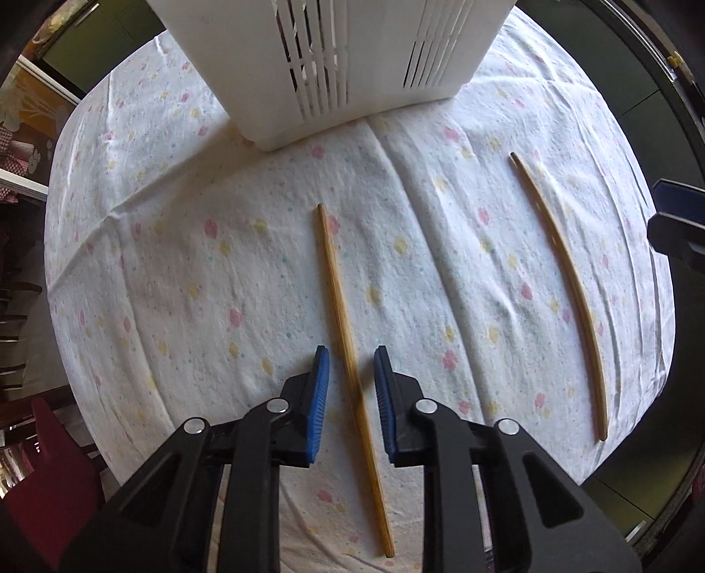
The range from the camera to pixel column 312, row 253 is 129 mm.
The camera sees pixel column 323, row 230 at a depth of 128 mm.
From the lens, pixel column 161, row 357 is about 129 mm away.
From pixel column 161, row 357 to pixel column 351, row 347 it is 113 mm.
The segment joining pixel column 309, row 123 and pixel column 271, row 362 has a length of 122 mm.
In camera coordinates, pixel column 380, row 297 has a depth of 129 mm.
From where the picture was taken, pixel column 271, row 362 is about 129 mm away.
